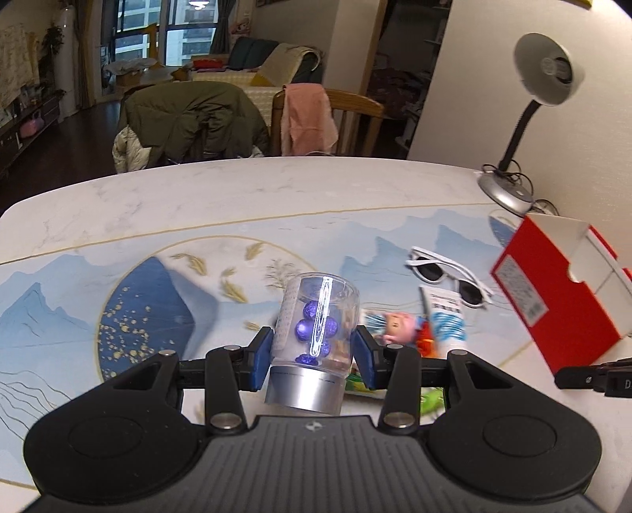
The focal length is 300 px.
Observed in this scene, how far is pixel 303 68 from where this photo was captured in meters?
1.71

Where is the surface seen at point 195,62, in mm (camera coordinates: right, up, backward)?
(-1419, 2446, -2774)

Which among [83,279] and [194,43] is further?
[194,43]

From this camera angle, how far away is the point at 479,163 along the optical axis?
0.91 metres

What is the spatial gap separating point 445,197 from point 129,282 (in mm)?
559

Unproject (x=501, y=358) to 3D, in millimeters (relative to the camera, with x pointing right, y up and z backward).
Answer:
(221, -112, -280)

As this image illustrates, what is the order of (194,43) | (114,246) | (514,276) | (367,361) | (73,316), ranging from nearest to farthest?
(367,361), (73,316), (114,246), (514,276), (194,43)

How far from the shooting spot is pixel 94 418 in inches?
1.93

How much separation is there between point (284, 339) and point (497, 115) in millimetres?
1066

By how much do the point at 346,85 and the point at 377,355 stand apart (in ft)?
7.37

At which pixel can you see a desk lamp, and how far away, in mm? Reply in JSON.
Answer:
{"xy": [525, 118], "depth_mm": 512}

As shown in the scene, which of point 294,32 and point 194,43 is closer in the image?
point 294,32

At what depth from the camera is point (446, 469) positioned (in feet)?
0.14

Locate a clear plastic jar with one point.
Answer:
(316,336)

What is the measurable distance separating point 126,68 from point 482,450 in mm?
3421

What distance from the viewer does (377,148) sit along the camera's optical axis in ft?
9.30

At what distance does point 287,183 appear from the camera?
0.47m

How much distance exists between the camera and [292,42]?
2.12m

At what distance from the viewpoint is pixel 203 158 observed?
3.644 ft
